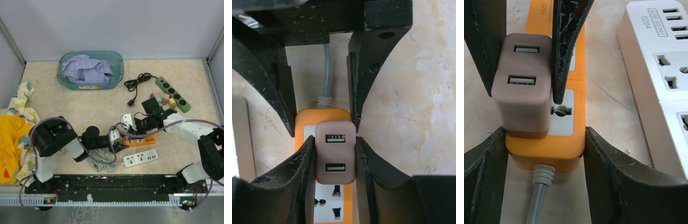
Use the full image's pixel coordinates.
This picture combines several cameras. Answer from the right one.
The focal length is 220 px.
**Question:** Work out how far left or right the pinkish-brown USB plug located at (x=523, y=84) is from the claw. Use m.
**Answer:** left by 0.010 metres

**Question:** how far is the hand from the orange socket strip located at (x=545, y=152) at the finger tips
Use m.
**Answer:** 0.026 metres

